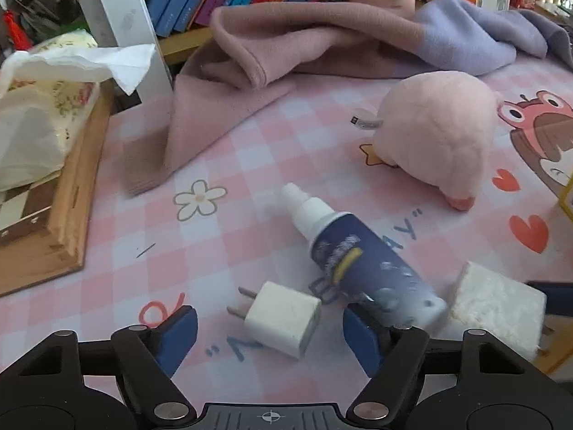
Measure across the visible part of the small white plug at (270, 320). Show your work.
Actual size ≈ 3.1 cm
Endpoints: (261, 345), (284, 286)
Size in pixels = √((284 - 261)² + (345 - 286)²) = 63 px
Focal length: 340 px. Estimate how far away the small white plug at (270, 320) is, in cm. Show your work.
Distance from the camera = focal length · actual size / size in pixels = 340 · 3.1 / 63 = 16.7 cm
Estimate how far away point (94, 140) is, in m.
0.280
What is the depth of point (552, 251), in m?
0.173
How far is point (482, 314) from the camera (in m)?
0.134
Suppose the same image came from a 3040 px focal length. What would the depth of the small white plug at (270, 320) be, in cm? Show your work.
Distance from the camera = focal length · actual size / size in pixels = 3040 · 3.1 / 63 = 149.6 cm
